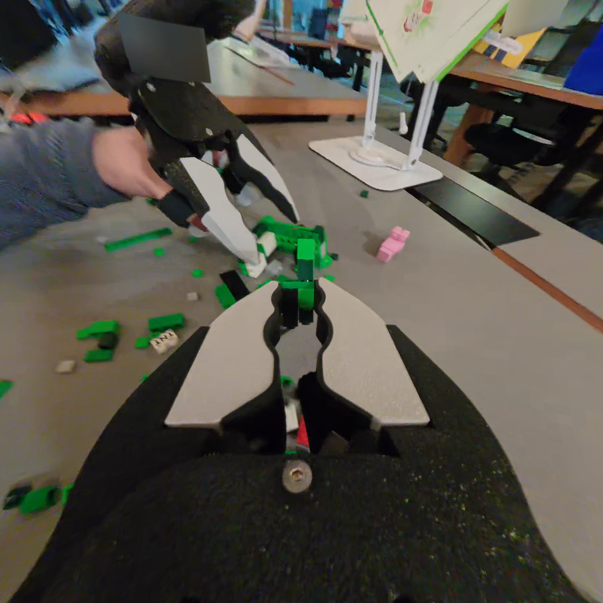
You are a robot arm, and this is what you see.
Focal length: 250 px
Is the white stand at (375, 163) more than 30 cm from where the picture was taken?
1. No
2. Yes
2.
So how far away from us is the point at (203, 204) in this picture?
1. 18.5 cm
2. 30.3 cm
1.
The point at (294, 142) and the point at (439, 149): which of them is farther from the lens?
1. the point at (439, 149)
2. the point at (294, 142)
1.
Tell me the distance from the camera to the point at (61, 264).
1. 6.1 cm
2. 23.9 cm
3. 47.4 cm
4. 12.1 cm
2.
